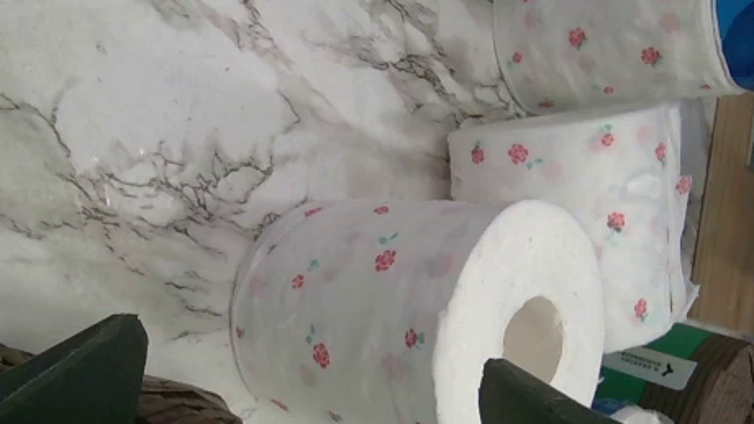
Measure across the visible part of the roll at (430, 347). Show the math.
Physical size ~ 15.2 cm
Edges: (233, 347), (600, 347)
Size in pixels = 600 - 233 = 367 px
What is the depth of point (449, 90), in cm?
36.2
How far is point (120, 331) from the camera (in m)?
0.15
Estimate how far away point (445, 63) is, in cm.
35.6
